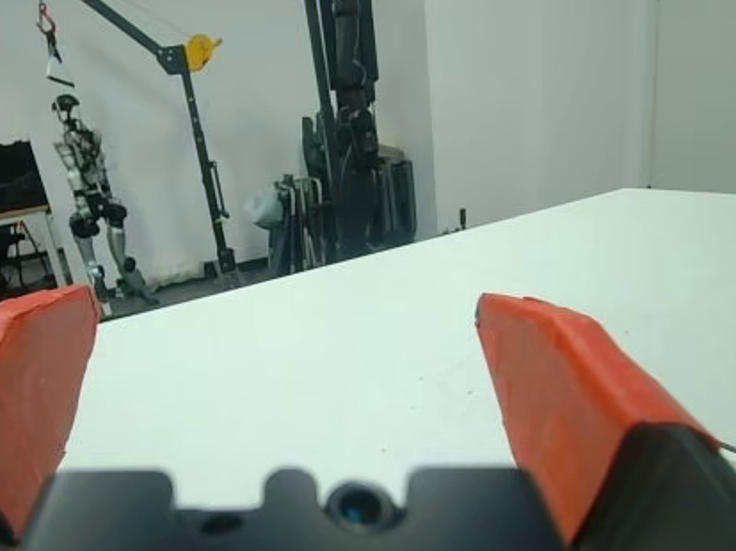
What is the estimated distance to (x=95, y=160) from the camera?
275.0 centimetres

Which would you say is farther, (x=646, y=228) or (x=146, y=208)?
(x=146, y=208)

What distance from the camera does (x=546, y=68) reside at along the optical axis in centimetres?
256.5

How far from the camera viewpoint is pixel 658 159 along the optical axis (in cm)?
267.8

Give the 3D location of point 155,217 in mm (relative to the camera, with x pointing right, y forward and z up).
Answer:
(-1232, 3047, 343)

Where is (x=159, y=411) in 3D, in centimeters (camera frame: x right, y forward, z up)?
(-16.9, 40.8, -10.9)

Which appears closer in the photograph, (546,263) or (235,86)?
(546,263)

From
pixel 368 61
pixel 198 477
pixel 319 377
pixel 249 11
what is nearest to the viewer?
pixel 198 477

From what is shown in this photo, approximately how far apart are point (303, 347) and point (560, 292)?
0.894ft

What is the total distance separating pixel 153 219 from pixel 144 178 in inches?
9.02

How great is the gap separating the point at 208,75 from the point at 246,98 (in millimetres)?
228

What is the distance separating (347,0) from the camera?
1922 millimetres

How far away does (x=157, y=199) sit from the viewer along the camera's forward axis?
3.03 metres

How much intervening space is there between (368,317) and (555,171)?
7.660ft

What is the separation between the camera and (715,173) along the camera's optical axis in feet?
8.11

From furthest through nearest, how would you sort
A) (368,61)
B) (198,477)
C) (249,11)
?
1. (249,11)
2. (368,61)
3. (198,477)

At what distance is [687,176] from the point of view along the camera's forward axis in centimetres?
257.7

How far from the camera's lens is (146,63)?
2.87 m

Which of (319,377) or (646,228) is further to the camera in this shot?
(646,228)

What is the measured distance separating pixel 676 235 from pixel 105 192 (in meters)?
2.74

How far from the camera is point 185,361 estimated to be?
1.639ft

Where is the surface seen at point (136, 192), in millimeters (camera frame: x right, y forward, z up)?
(-1319, 2991, 478)

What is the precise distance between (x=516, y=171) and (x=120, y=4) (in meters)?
2.14
